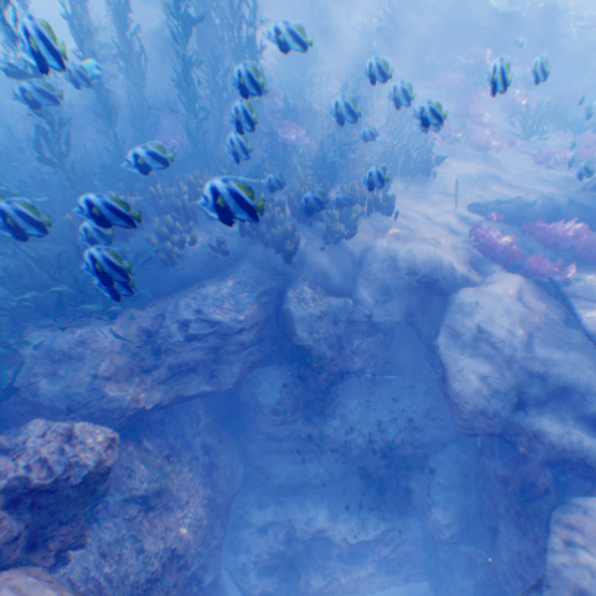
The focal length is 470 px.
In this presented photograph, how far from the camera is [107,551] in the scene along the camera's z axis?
24.1 feet

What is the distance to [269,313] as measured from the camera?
1027cm

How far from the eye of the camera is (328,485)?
12.1 m

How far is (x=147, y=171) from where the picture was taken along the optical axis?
7.36 metres

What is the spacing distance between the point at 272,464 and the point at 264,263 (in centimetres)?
522

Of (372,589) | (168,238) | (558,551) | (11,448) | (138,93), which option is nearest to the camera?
(558,551)

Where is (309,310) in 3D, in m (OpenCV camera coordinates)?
(0.28, 0.29, 9.99)

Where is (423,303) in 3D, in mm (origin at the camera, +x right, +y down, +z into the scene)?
(2938, 130, 10600)

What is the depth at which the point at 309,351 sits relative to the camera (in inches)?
398

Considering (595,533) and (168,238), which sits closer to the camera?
(595,533)

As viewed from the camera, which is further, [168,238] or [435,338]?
[168,238]

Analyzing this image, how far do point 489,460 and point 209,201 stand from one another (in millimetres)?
7620

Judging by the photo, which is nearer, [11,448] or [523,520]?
[11,448]

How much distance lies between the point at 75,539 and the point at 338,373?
19.8ft

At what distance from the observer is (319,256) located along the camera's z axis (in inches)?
424

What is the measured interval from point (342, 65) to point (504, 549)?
1967 centimetres

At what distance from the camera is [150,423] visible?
9270 mm

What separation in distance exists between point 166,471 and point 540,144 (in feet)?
56.3

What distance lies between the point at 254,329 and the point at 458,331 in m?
4.21

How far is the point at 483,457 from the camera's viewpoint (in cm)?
944

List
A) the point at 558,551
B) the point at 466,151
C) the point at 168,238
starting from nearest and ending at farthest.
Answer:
the point at 558,551
the point at 168,238
the point at 466,151

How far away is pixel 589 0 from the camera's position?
37899mm

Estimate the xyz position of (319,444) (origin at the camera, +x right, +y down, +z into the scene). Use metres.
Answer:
(0.57, 3.63, 11.39)
